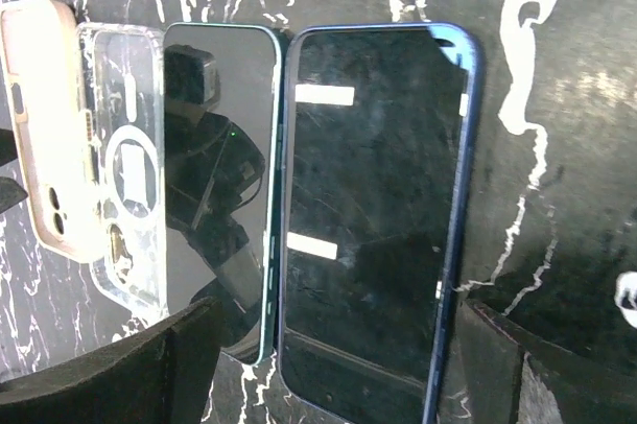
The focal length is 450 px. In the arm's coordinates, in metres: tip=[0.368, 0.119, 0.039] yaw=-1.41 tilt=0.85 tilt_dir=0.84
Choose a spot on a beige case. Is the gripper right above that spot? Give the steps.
Beige case: at (33, 21)
Going straight down, the gripper lands at: (372, 292)
Gap right in the picture ≈ -0.241 m
Gap up in the picture ≈ 0.124 m
Picture right, in the arm's axes = (cos(yaw), sin(yaw)) = (cos(-1.41), sin(-1.41)) = (0.160, -0.987)
Picture up, in the arm's axes = (-sin(yaw), cos(yaw)) = (0.987, 0.160)
Move = gap right · picture right + gap up · picture up = -0.241 · (0.160, -0.987) + 0.124 · (0.987, 0.160) = (0.084, 0.258) m
New position = tip + move = (0.368, 0.119) + (0.084, 0.258) = (0.452, 0.377) m
Length of the move = √(0.084² + 0.258²) = 0.271 m
Lined up (within 0.02 m)? 0.271 ≥ 0.02, so no
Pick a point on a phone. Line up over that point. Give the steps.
Phone: at (384, 80)
Going straight down, the gripper lands at: (372, 292)
Gap right in the picture ≈ 0.004 m
Gap up in the picture ≈ 0.073 m
Picture right, in the arm's axes = (cos(yaw), sin(yaw)) = (cos(-1.41), sin(-1.41)) = (0.160, -0.987)
Picture up, in the arm's axes = (-sin(yaw), cos(yaw)) = (0.987, 0.160)
Move = gap right · picture right + gap up · picture up = 0.004 · (0.160, -0.987) + 0.073 · (0.987, 0.160) = (0.073, 0.008) m
New position = tip + move = (0.368, 0.119) + (0.073, 0.008) = (0.441, 0.127) m
Length of the move = √(0.073² + 0.008²) = 0.073 m
Lined up already (within 0.02 m)? 0.073 ≥ 0.02, so no
